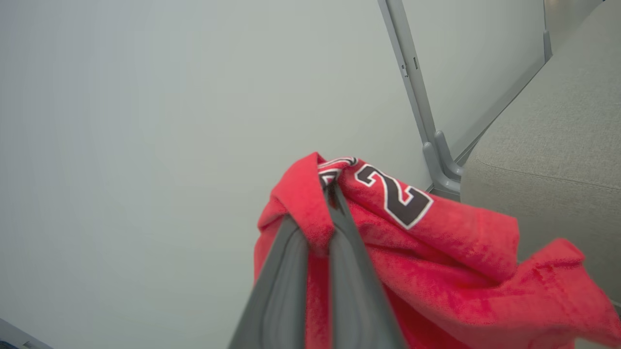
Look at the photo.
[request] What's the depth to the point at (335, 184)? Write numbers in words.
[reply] Ten centimetres
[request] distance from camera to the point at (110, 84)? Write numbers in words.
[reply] Thirty-four centimetres
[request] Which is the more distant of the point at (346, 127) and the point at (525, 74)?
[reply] The point at (525, 74)
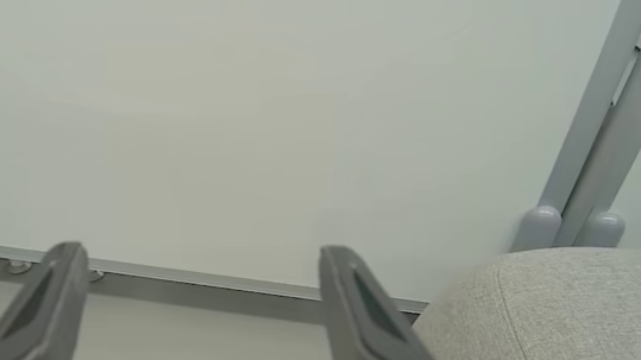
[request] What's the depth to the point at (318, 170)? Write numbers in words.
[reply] Sixty-nine centimetres
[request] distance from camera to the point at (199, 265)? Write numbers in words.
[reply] Seventy-five centimetres
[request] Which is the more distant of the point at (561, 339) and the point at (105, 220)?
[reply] The point at (105, 220)
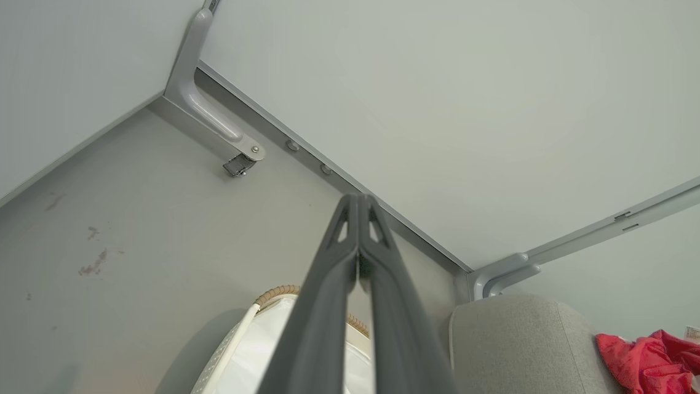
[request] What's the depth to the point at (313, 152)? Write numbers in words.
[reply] Seventy-three centimetres
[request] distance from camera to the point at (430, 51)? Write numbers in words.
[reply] Fifty-three centimetres
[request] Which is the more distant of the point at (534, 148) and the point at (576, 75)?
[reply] The point at (534, 148)
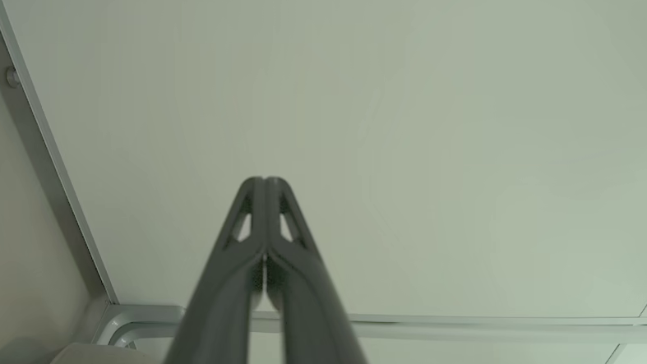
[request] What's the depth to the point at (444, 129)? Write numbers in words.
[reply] Sixty-three centimetres
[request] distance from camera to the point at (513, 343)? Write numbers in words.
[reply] Eighty-nine centimetres
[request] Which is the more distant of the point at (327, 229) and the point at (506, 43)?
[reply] The point at (327, 229)
